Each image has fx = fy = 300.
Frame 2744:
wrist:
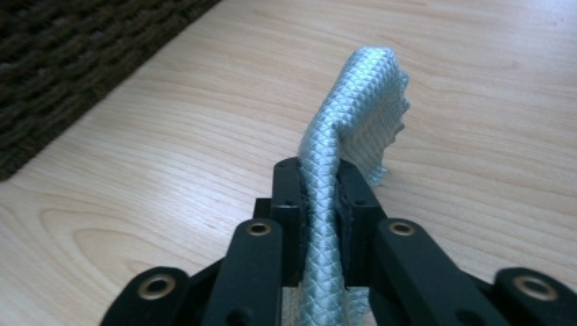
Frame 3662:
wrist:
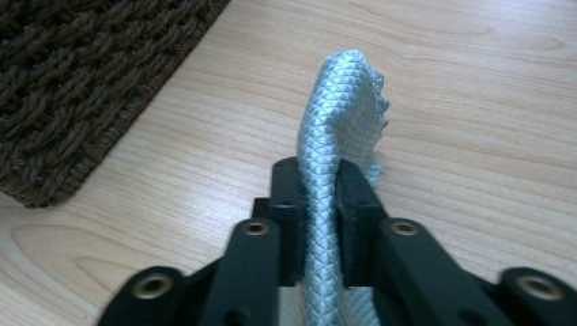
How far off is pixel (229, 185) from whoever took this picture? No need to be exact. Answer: 151 millimetres
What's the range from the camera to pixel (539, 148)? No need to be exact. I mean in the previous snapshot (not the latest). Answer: 171 millimetres
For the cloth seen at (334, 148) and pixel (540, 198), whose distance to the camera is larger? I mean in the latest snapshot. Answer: Pixel (540, 198)
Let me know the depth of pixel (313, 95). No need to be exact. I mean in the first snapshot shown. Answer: 205 millimetres
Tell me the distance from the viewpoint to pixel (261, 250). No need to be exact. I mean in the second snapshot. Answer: 63 millimetres
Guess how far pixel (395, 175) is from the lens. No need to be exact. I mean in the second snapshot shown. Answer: 150 millimetres
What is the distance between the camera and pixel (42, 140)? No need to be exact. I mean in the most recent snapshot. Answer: 133 millimetres
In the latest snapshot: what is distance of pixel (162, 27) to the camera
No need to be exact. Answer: 175 millimetres
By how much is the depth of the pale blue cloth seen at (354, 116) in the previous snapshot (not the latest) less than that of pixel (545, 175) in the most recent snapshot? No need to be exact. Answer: 50 millimetres
